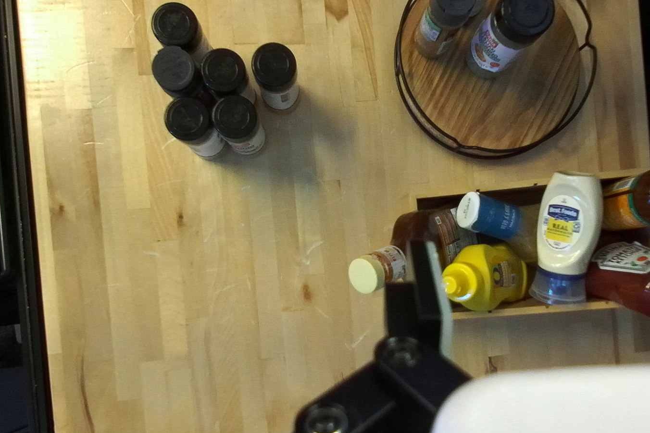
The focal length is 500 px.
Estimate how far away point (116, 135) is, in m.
0.59
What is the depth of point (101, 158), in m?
0.59
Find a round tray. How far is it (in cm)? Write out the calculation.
Pixel: (488, 117)
Opposite edges: (396, 79), (593, 79)
Span in the image = 593 - 396 = 197 px
Real span ≈ 25.4 cm
Distance from the camera = focal length × real span / span in the image = 500 × 25.4 / 197 = 64.5 cm
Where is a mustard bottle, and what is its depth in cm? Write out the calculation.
Pixel: (484, 278)
Opposite edges: (477, 244), (493, 309)
Span in the image = √((493 - 477)² + (309 - 244)²) = 67 px
Real span ≈ 7.1 cm
Distance from the camera = focal length × real span / span in the image = 500 × 7.1 / 67 = 53.0 cm
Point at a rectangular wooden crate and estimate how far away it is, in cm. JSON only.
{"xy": [523, 191], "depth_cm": 57.0}
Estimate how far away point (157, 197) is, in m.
0.60
